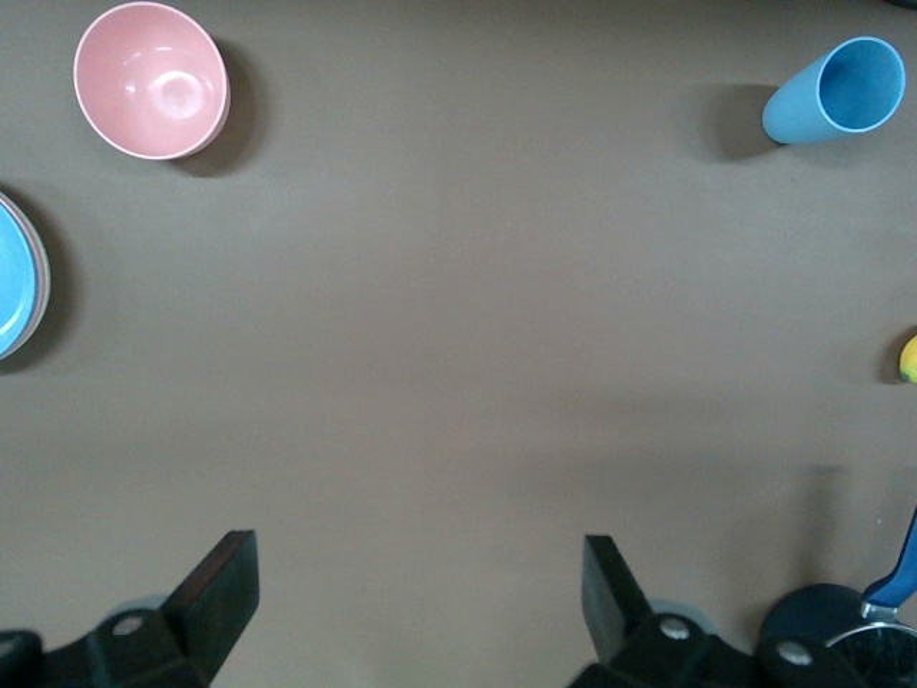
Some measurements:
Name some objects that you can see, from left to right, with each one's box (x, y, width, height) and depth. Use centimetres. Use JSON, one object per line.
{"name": "blue plate", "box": [0, 206, 39, 152], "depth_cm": 55.9}
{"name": "pink bowl", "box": [73, 1, 156, 158], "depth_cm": 53.1}
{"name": "blue cup", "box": [762, 36, 144, 107], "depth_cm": 51.8}

